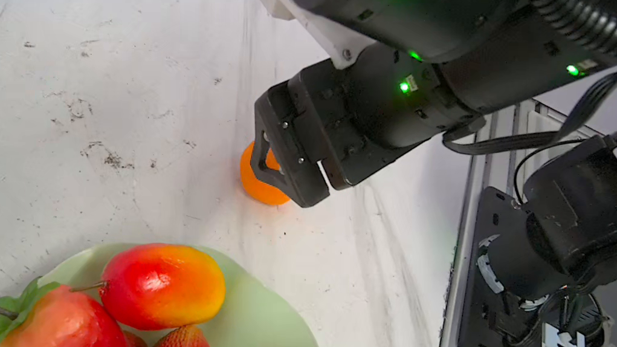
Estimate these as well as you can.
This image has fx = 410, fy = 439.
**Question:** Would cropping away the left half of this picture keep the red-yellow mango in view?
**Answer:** No

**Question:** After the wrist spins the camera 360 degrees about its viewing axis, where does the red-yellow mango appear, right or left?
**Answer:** Left

